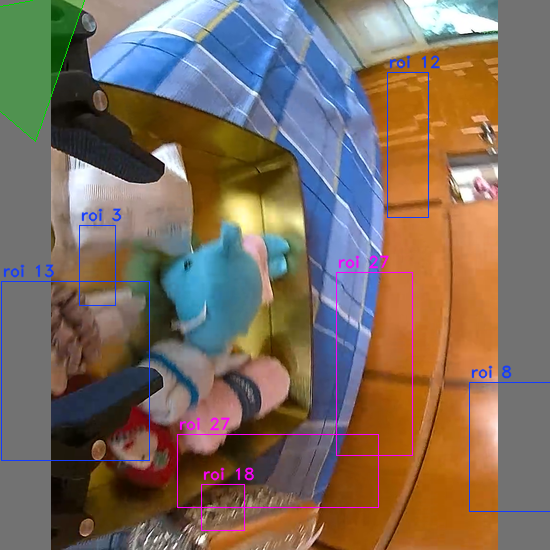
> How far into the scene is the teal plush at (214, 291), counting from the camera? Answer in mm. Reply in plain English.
I'd say 173 mm.
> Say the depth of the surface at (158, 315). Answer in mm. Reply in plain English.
It's about 212 mm away.
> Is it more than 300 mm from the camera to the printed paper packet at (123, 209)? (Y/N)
N
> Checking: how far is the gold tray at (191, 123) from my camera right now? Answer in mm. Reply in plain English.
Roughly 199 mm.
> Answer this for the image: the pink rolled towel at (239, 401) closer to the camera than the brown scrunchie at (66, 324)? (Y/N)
N
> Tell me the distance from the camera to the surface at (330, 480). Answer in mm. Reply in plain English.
Looks like 455 mm.
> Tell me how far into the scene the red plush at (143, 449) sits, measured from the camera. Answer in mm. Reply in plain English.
Maybe 153 mm.
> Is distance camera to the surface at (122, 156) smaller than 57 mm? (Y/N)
N
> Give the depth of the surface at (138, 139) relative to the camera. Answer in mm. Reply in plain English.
Depth: 196 mm.
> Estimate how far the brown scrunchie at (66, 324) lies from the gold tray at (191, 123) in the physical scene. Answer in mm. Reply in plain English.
168 mm or so.
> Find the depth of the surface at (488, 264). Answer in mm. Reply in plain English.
Maybe 475 mm.
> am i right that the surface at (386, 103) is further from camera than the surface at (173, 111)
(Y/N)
Y
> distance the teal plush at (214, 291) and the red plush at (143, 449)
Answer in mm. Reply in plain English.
116 mm
